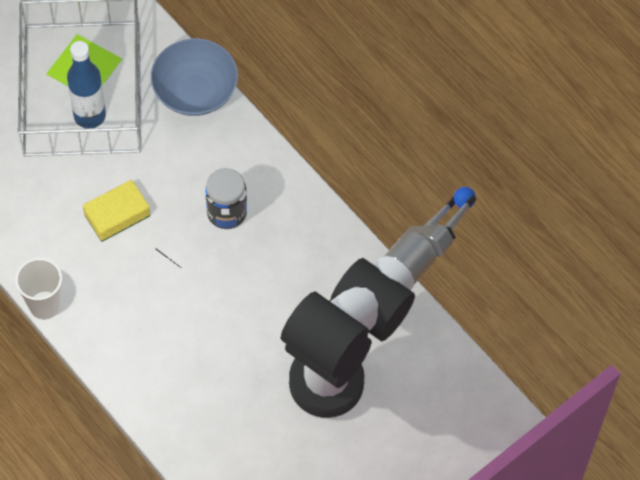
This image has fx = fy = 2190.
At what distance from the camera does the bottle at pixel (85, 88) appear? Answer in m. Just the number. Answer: 3.9
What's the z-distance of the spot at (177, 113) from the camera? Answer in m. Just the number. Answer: 4.0
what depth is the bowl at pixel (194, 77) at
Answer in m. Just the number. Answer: 4.0
